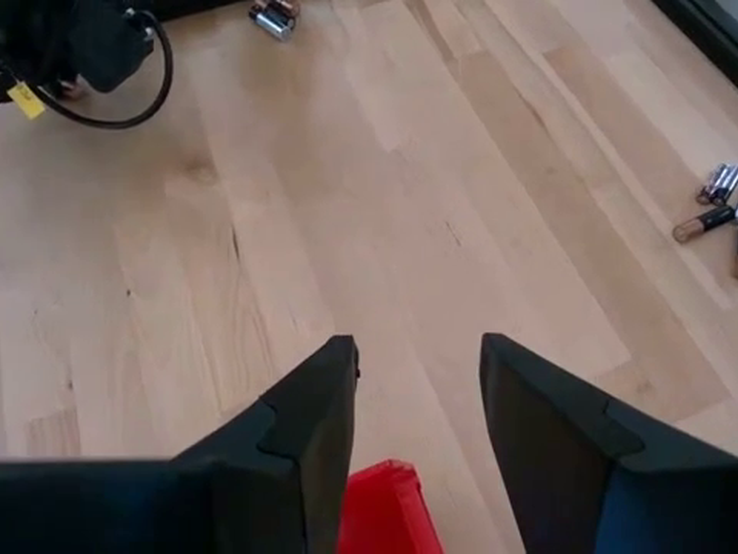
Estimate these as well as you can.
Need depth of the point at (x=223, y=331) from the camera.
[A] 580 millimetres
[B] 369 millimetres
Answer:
[B]
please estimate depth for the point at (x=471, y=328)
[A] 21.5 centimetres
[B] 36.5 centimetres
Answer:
[B]
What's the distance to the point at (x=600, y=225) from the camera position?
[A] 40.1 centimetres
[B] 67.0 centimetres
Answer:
[A]
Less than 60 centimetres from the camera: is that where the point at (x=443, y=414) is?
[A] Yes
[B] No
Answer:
[A]
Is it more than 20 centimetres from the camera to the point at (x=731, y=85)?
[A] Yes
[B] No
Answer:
[A]
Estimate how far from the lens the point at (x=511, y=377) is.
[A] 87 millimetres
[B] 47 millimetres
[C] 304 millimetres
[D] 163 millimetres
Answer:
[A]
